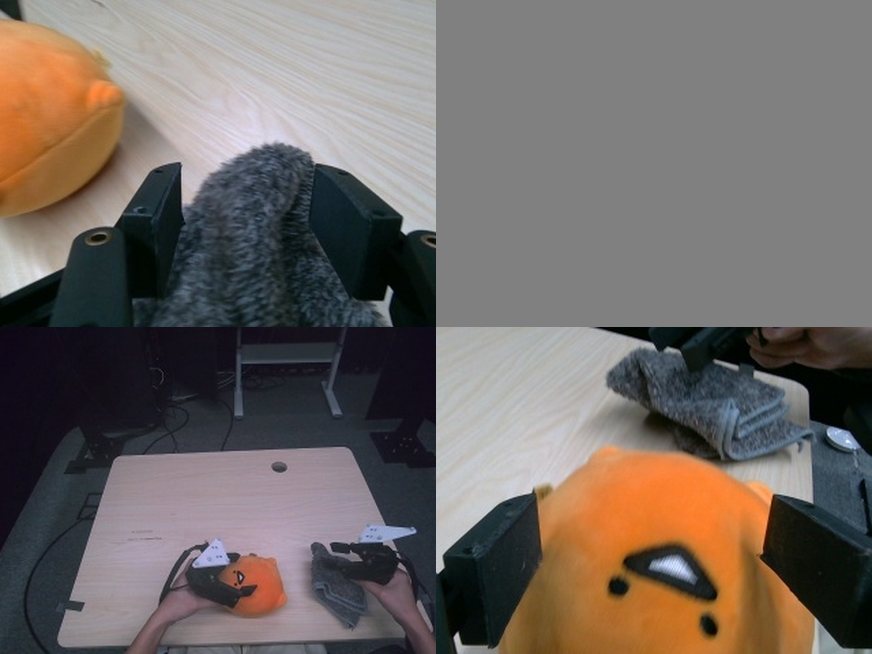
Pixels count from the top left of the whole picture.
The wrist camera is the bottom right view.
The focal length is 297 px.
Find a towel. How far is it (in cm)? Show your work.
Pixel: (718, 394)
Endpoints: (606, 380), (804, 438)
Span in pixels = √((804 − 606)² + (438 − 380)²) = 206 px
Real span ≈ 19.4 cm
Depth = focal length × real span ÷ span in pixels = 297 × 19.4 ÷ 206 = 28.0 cm
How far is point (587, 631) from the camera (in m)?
0.103
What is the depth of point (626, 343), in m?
0.434
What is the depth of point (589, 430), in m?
0.290
